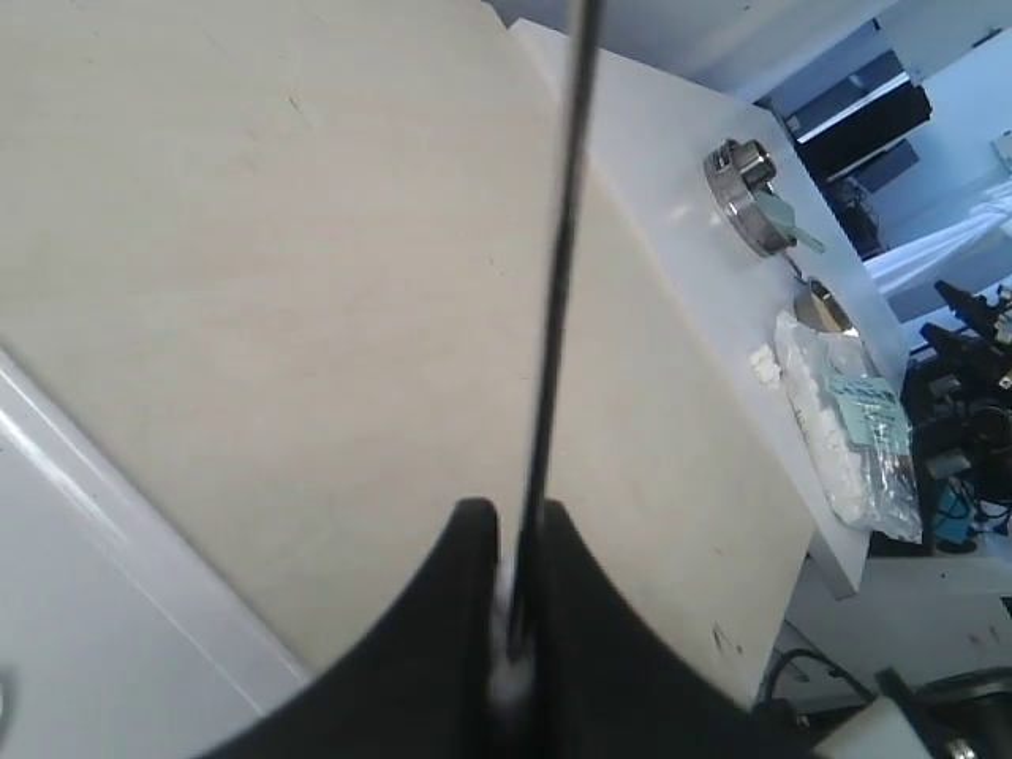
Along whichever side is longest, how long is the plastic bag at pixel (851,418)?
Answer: About 27.5 cm.
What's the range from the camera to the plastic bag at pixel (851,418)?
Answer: Around 95.5 cm.
